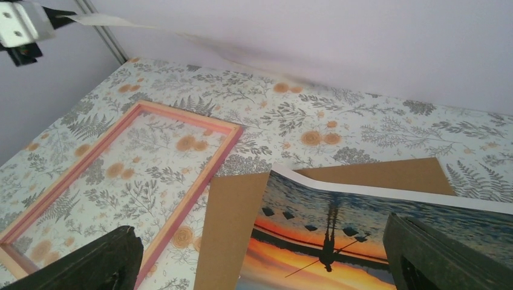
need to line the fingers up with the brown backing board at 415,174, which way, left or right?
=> right
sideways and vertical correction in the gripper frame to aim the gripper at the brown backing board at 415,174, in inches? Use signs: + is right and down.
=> 10.0, 6.1
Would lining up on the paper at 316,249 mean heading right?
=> yes
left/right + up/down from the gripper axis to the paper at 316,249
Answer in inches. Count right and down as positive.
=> 3.1, 9.2
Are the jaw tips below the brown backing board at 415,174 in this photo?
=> yes
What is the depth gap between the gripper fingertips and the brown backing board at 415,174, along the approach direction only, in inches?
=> 12.0
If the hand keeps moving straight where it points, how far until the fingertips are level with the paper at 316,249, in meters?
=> 0.216
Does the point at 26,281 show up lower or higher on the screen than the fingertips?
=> lower
